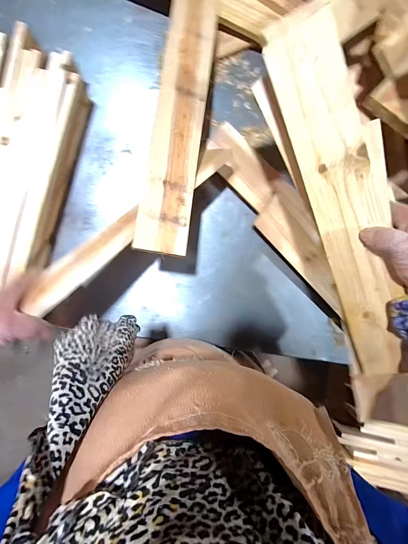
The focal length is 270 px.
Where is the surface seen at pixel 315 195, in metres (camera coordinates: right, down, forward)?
(0.156, -0.108, 0.377)

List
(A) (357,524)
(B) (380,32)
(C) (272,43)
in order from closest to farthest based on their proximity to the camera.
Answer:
1. (A) (357,524)
2. (C) (272,43)
3. (B) (380,32)

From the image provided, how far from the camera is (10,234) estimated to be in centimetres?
45.9

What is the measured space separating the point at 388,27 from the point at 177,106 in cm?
33.5

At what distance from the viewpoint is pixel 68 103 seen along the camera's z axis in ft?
1.48

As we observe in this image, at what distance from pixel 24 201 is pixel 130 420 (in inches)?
17.24

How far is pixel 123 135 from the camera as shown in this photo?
53.9 centimetres

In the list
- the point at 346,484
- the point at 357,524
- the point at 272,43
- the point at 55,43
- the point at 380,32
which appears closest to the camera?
the point at 357,524

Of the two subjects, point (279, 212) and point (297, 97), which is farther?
point (279, 212)

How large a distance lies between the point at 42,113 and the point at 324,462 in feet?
2.00

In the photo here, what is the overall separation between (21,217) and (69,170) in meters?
0.14

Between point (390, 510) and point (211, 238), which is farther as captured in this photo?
point (211, 238)

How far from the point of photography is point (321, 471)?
20.0 centimetres

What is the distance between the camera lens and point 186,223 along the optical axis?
0.41 m

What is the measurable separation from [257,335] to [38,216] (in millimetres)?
506

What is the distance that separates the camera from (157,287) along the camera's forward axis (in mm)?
583

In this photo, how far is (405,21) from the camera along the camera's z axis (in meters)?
0.39

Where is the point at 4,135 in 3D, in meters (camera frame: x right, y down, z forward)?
(-0.342, -0.234, 0.437)

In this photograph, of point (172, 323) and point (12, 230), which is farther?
point (172, 323)

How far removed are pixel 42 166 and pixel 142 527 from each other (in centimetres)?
51.1

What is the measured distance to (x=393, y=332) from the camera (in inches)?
15.97

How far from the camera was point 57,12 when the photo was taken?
1.554 ft

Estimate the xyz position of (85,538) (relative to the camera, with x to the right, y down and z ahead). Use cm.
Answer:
(-6.3, 14.1, 14.0)
